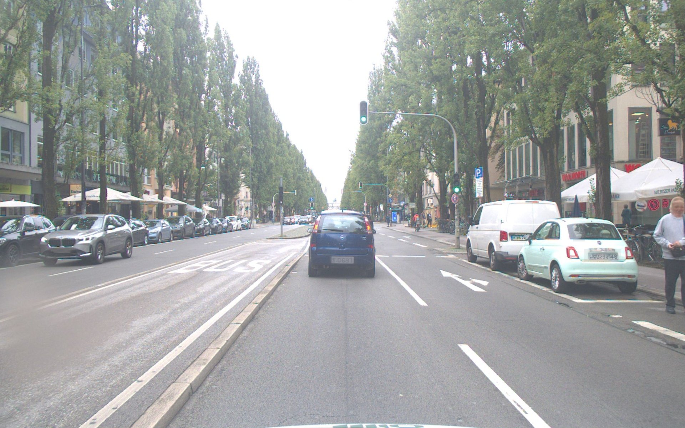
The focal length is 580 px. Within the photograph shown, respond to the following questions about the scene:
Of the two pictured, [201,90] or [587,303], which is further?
[201,90]

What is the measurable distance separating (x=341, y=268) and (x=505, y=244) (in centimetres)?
487

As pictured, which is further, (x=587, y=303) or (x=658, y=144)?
(x=658, y=144)

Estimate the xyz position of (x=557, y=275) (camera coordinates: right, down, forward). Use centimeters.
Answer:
(436, 128, 1196)

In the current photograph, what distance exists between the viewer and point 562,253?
466 inches

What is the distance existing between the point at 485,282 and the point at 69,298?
875cm

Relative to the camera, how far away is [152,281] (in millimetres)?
12271

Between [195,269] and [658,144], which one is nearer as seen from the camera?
[195,269]

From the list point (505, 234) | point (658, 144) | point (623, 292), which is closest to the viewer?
point (623, 292)

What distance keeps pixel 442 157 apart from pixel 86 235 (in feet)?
108

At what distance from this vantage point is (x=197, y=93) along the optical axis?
202 ft

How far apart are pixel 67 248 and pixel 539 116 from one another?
1868cm

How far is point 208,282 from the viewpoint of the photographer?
12.0m

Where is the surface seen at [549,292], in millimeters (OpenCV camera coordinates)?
(4109, 1600, 11752)

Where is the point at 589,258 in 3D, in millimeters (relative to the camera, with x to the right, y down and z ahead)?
(4834, 922, 11508)

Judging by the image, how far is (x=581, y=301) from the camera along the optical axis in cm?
1069

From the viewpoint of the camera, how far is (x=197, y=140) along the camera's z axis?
61683mm

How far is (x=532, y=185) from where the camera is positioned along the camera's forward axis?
1935 inches

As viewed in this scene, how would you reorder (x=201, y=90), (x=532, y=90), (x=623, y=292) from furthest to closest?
(x=201, y=90)
(x=532, y=90)
(x=623, y=292)

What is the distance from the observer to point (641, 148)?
40165mm

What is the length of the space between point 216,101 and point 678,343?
69.3m

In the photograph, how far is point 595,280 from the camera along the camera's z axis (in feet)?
39.8

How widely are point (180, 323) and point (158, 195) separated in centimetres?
5237
